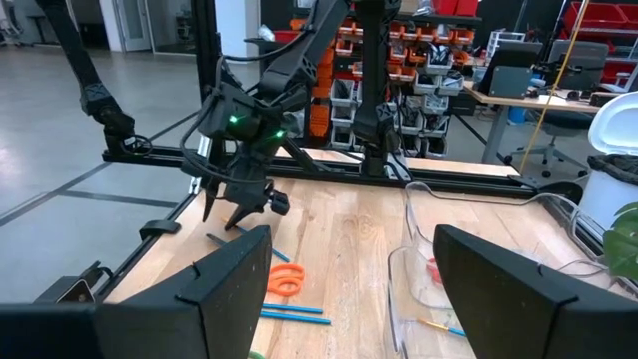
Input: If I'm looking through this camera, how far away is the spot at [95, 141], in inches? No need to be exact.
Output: Around 119 in.
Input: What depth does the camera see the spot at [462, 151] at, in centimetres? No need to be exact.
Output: It's about 308 cm away.
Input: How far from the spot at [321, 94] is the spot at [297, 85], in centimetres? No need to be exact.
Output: It's about 222 cm.
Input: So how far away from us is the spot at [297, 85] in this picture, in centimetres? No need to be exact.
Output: 47 cm.
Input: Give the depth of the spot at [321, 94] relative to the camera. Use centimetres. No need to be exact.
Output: It's 263 cm away.
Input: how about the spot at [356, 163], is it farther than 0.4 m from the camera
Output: yes
